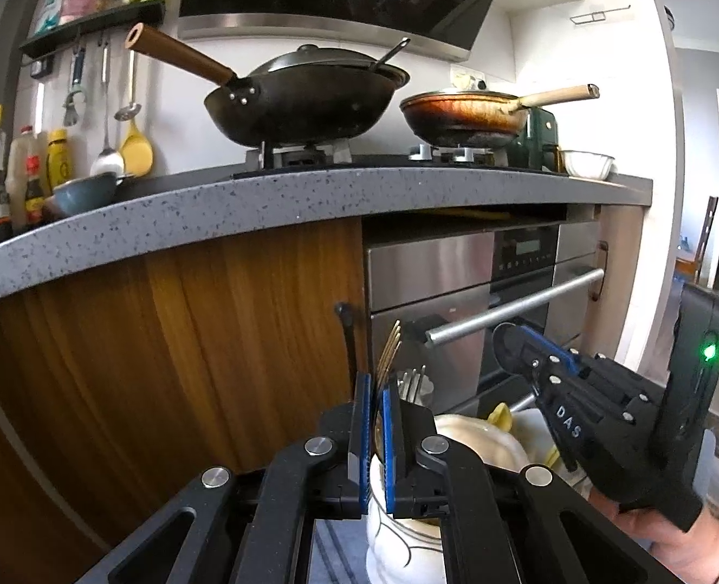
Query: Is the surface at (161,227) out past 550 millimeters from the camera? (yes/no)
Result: no
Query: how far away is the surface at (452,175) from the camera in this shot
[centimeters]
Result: Its depth is about 34 centimeters.
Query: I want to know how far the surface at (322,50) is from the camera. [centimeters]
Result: Roughly 43 centimeters from the viewpoint.
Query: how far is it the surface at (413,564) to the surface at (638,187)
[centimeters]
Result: About 118 centimeters, straight-line.
